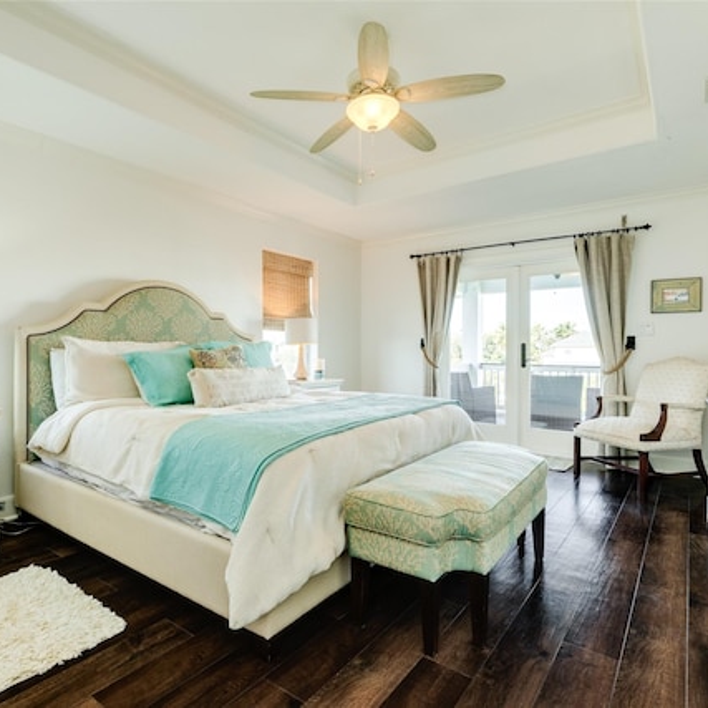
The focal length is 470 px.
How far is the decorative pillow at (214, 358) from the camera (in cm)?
332.5
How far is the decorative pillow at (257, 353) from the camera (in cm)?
380.7
